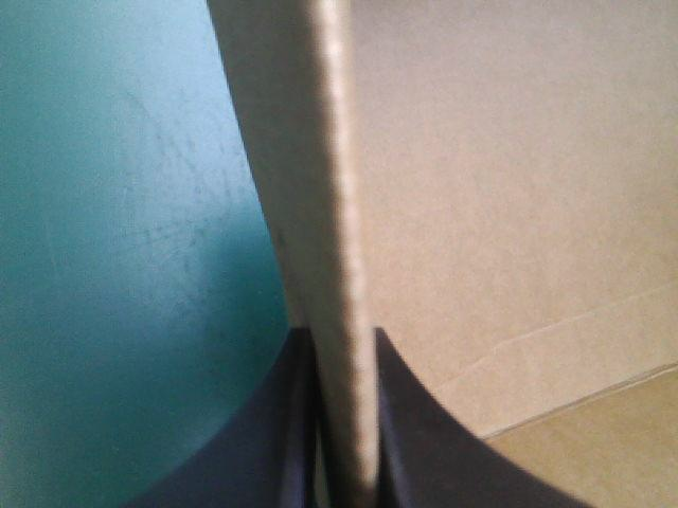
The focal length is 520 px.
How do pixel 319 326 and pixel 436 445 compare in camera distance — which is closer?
pixel 436 445

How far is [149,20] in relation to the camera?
0.974ft

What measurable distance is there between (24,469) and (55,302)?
81 mm

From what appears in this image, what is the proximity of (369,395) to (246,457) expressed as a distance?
2.4 cm

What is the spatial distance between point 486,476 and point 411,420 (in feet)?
0.055

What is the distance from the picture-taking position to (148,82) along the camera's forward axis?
0.294m

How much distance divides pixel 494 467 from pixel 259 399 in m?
0.038

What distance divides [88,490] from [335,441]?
22.4cm

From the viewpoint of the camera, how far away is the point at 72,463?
0.262 metres

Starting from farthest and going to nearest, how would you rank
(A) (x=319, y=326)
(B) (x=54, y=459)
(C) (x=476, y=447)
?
(B) (x=54, y=459), (A) (x=319, y=326), (C) (x=476, y=447)

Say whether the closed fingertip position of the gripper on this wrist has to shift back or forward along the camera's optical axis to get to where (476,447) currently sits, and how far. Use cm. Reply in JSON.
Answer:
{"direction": "back", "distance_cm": 4.9}

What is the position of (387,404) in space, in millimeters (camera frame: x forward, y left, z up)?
(83, -8, -28)

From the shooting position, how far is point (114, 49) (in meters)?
0.290

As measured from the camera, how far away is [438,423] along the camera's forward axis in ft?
0.255

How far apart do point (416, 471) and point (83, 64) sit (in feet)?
0.948

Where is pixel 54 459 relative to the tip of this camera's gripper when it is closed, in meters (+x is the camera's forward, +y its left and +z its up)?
(0.141, 0.139, -0.083)

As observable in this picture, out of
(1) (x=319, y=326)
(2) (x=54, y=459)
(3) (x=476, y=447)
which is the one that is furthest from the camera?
(2) (x=54, y=459)

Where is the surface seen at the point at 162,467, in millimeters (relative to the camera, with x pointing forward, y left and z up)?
(271, 88, -123)

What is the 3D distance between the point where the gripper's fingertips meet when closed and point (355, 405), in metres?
0.031

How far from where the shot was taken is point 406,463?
0.220ft

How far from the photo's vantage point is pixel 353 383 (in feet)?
0.289

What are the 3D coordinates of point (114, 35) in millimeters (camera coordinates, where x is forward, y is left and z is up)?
(291, 121, 106)

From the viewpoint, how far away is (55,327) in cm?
26.9

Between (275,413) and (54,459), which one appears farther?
(54,459)

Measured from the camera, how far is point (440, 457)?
6.9 centimetres
